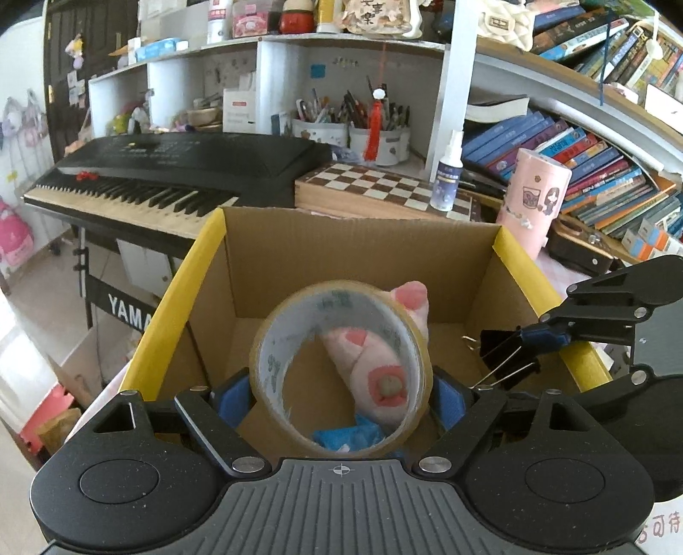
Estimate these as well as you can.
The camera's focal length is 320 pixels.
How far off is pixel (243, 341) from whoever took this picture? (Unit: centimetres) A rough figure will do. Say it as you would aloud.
Twenty-eight centimetres

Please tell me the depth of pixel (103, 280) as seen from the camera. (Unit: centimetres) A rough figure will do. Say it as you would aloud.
One hundred twenty-eight centimetres

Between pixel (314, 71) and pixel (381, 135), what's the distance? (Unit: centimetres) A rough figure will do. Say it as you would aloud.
Thirty-two centimetres

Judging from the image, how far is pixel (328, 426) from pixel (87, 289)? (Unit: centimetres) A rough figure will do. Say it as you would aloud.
One hundred thirteen centimetres

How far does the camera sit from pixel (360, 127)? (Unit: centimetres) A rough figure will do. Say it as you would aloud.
Sixty-six centimetres

